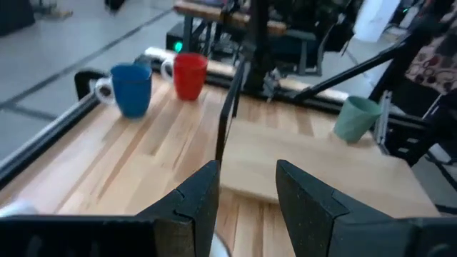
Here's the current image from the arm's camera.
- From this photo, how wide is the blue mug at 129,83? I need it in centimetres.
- Best guess: 11.6cm.
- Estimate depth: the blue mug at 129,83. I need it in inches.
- That's 18.4in.
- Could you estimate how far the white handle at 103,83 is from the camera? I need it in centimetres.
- 48.2cm, roughly.
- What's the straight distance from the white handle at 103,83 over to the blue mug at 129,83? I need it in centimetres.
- Estimated: 6.2cm.
